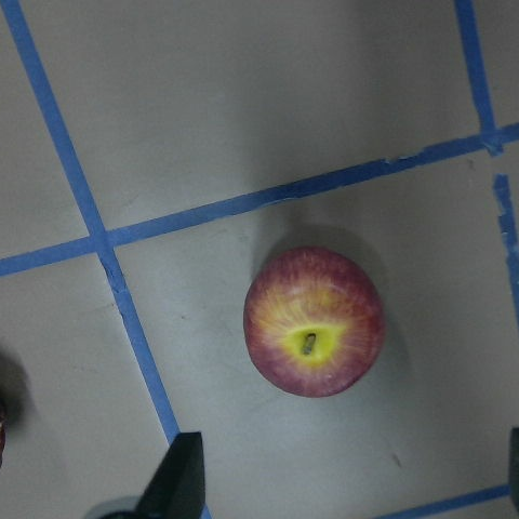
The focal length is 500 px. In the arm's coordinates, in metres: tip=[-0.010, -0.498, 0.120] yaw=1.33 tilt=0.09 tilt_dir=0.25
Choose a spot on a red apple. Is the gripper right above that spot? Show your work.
Red apple: at (315, 329)
Going straight down, the gripper lands at: (332, 341)
Offset right in the image ≈ -0.008 m
Offset up in the image ≈ 0.006 m
Image right, in the arm's axes = (cos(yaw), sin(yaw)) = (cos(1.33), sin(1.33)) = (0.238, 0.971)
Image up, in the arm's axes = (-sin(yaw), cos(yaw)) = (-0.971, 0.238)
Move = offset right × image right + offset up × image up = -0.008 × (0.238, 0.971) + 0.006 × (-0.971, 0.238) = (-0.008, -0.006) m
New position = tip + move = (-0.010, -0.498) + (-0.008, -0.006) = (-0.018, -0.504) m
Distance to move = √((-0.008)² + (-0.006)²) = 0.010 m
Lined up (within 0.02 m)? 0.010 < 0.02, so yes
